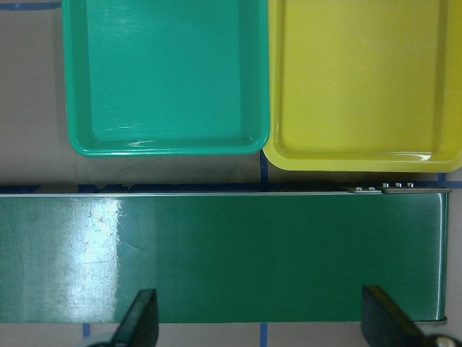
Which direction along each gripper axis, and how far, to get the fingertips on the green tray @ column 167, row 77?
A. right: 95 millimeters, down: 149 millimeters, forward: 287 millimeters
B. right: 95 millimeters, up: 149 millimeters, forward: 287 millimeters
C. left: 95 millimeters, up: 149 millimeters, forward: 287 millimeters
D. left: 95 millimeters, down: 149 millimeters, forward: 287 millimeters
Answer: C.
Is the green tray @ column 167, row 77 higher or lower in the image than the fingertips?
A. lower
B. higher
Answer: B.
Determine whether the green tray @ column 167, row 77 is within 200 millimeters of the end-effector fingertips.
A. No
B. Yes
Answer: A.
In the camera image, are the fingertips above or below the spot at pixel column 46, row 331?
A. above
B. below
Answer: A.
